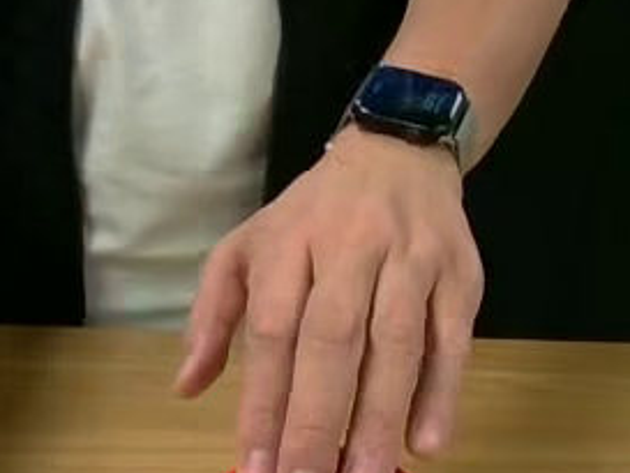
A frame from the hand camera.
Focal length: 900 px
When you look at this photo, can you tell me which of the two, point [589, 164] or point [273, 261], is positioned farther away from the camera that took it?
point [589, 164]
When you look at this photo, can you tell me which of the two, point [192, 236] or point [444, 109], is positioned farther away from the camera that took it?
point [192, 236]
When you look at this photo, can you tell me which of the two, point [271, 266] or point [47, 51], is positioned farther away from the camera that took it?
point [47, 51]
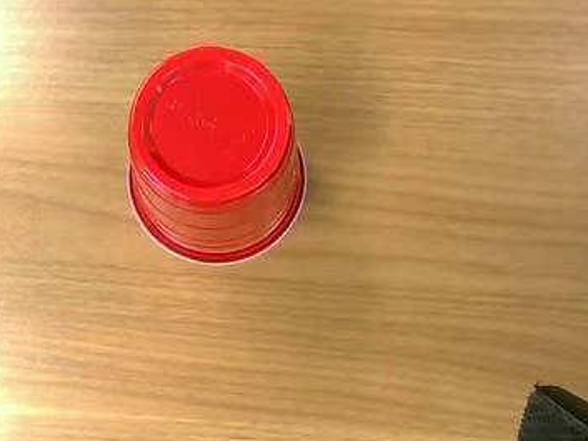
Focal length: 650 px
When you look at this photo, can you tell me which of the two, point [560, 172] or point [160, 70], is positioned farther away from the camera that took it?
point [560, 172]
